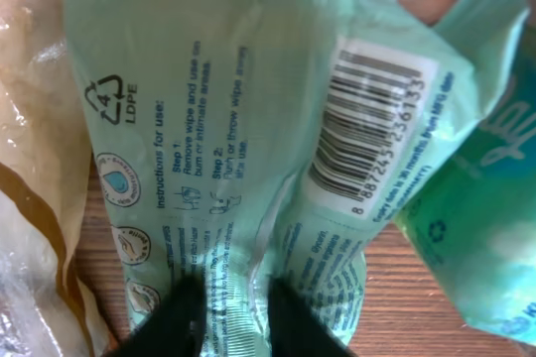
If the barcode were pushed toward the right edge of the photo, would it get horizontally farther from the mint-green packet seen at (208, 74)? yes
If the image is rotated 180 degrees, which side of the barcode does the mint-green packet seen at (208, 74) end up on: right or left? right
